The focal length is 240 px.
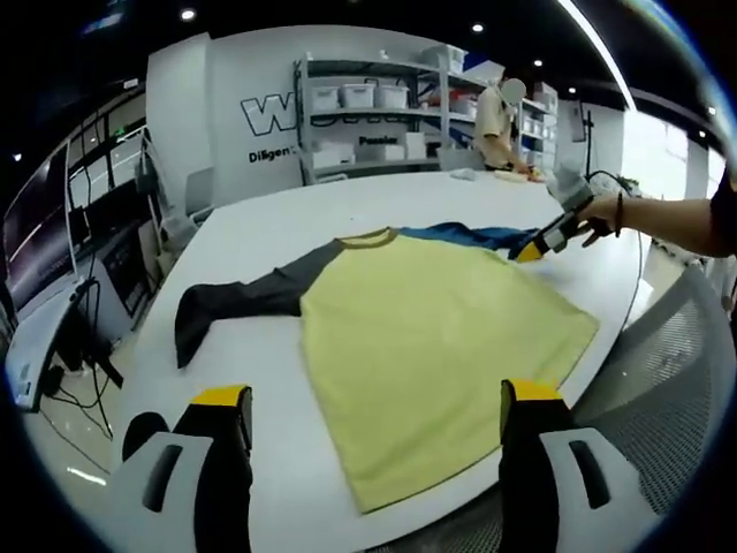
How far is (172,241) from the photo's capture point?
1.554 m

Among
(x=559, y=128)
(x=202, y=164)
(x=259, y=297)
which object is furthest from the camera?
(x=559, y=128)

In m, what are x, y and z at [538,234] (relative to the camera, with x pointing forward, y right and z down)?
(0.341, 0.277, -0.071)

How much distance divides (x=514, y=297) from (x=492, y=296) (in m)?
0.035

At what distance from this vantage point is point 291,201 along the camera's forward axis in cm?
83.7

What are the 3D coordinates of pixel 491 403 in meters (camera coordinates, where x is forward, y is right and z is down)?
(0.180, 0.106, 0.115)

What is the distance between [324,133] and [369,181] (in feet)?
5.982

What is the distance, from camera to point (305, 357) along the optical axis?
0.242 metres

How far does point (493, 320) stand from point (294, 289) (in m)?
0.272

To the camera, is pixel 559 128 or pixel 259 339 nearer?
pixel 259 339

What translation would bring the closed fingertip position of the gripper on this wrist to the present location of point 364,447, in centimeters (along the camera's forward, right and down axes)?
(3.5, -0.5, 8.5)

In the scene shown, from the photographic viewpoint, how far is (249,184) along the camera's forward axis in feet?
7.371

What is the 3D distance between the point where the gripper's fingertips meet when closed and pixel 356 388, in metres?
0.101

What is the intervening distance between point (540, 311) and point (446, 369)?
0.170m

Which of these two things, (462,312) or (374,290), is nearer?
(462,312)

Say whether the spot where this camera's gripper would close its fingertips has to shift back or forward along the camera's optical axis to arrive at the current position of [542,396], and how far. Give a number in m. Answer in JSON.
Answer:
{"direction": "back", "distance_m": 0.050}

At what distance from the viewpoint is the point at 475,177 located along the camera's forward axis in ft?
3.535

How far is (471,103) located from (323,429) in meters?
3.333

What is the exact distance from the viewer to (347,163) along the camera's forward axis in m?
2.224

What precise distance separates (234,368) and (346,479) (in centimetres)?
17.0

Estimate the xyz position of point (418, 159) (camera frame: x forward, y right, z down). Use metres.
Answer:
(2.366, 0.475, -1.245)

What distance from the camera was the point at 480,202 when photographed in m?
0.725

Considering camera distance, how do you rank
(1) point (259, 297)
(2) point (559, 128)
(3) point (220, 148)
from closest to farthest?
1. (1) point (259, 297)
2. (3) point (220, 148)
3. (2) point (559, 128)

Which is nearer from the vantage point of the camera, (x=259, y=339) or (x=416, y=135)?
(x=259, y=339)

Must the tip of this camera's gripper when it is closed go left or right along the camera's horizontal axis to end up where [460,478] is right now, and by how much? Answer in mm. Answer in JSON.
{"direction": "right", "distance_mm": 68}

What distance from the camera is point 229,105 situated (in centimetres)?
172.7

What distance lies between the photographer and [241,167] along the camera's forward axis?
83.48 inches
